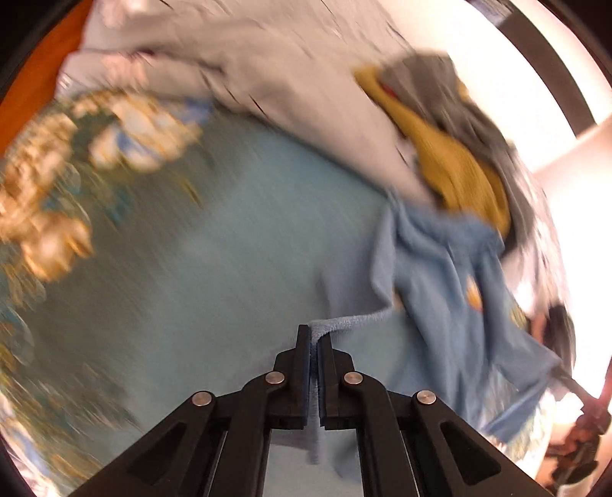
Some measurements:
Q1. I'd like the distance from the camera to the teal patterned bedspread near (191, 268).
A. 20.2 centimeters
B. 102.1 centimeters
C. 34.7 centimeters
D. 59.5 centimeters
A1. A

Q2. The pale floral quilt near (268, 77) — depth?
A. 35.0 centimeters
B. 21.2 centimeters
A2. B

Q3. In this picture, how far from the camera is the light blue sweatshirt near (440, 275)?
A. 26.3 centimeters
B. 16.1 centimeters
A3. A

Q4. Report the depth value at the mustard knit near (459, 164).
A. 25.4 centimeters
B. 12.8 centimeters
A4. A

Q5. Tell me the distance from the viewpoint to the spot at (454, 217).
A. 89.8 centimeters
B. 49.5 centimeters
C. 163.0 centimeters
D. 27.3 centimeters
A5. D

